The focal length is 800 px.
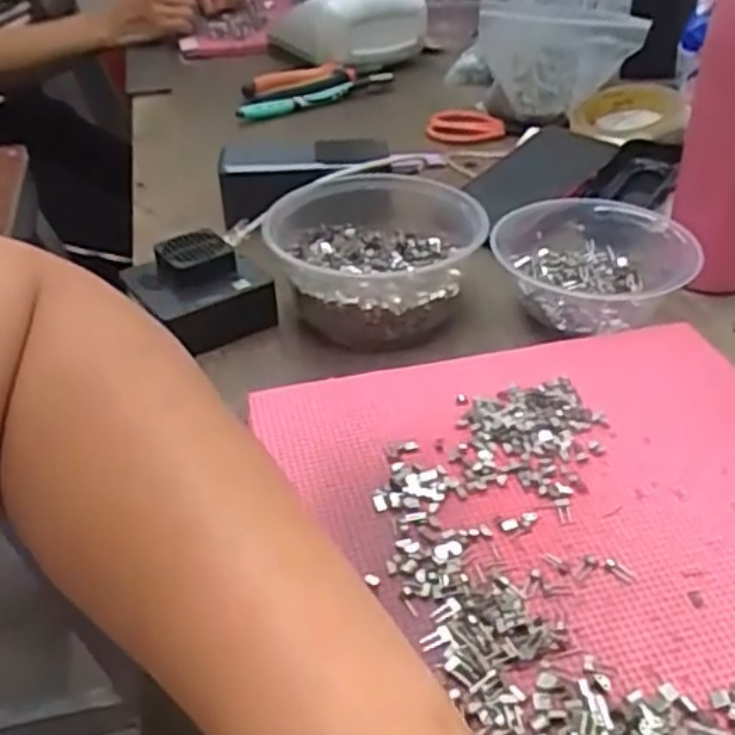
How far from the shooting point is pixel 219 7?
1.134m

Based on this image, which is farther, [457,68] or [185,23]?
[185,23]

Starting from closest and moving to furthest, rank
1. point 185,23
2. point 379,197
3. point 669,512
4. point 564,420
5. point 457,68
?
point 669,512, point 564,420, point 379,197, point 457,68, point 185,23

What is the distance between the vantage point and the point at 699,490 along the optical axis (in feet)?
1.232

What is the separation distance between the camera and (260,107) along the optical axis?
82.8cm

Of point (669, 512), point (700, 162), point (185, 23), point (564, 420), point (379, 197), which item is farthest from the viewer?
point (185, 23)

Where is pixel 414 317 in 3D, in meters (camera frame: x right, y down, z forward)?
(0.028, -0.029, 0.474)

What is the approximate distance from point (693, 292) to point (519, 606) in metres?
0.298

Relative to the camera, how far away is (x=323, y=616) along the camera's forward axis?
0.215 metres

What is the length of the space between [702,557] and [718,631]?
3.7 centimetres

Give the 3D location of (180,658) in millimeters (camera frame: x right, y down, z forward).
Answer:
(-52, 82, 226)

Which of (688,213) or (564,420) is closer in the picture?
(564,420)

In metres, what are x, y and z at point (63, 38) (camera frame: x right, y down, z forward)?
(-0.408, -0.442, 1.083)

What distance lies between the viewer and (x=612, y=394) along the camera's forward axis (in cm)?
43.0

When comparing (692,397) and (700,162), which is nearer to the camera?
(692,397)

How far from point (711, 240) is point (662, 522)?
0.796ft

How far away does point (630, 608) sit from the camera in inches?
12.78

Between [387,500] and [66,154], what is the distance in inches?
33.15

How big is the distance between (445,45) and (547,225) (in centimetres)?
51.3

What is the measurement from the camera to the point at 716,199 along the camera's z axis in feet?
1.672

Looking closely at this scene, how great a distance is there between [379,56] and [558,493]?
0.716 meters

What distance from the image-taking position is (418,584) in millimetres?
332

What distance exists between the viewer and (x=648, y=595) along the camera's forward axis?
33.0 cm
